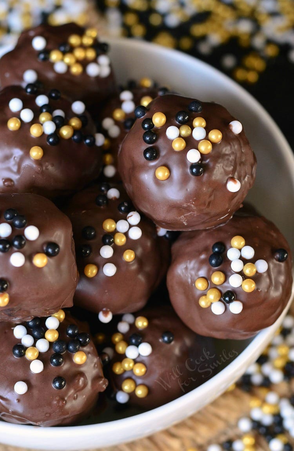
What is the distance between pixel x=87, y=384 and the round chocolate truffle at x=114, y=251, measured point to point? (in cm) roughly 3.4 centimeters
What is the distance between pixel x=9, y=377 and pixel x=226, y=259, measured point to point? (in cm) roughly 6.2 centimeters
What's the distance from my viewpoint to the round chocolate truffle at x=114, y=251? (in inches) 8.1 inches.
